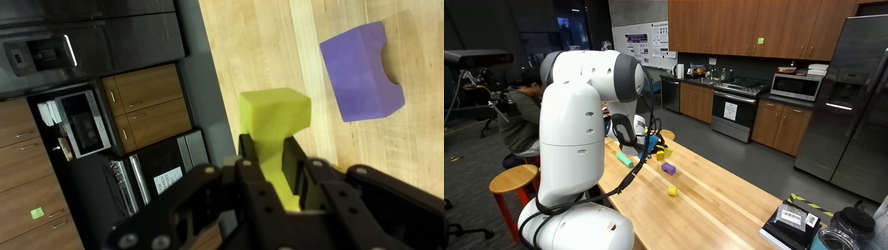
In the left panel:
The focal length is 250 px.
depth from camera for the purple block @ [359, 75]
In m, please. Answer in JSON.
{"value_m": 0.211}
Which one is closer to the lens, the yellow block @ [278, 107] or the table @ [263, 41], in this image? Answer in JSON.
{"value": "yellow block"}
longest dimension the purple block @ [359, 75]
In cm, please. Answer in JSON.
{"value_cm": 7.7}
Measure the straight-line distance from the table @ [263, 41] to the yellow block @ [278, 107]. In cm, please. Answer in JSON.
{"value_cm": 21.1}
